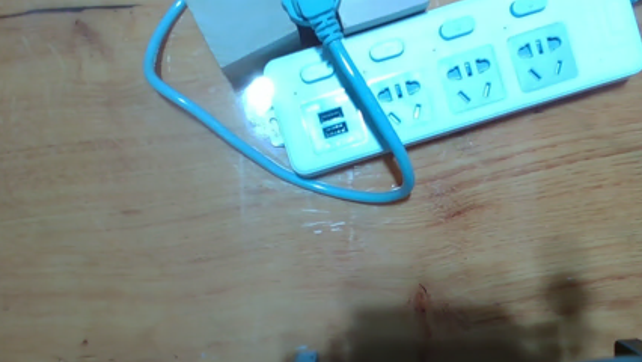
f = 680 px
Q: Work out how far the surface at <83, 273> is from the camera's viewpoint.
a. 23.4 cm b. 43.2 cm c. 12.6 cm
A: b. 43.2 cm
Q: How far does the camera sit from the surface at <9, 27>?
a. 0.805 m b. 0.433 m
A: b. 0.433 m
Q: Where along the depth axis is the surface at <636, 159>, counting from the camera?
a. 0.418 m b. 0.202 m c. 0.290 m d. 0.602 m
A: a. 0.418 m
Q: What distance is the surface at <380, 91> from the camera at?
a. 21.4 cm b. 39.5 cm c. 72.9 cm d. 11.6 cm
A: b. 39.5 cm
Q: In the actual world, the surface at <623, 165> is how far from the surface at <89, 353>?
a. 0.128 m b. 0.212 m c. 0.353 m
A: c. 0.353 m
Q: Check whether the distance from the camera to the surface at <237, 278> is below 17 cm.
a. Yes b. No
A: b. No
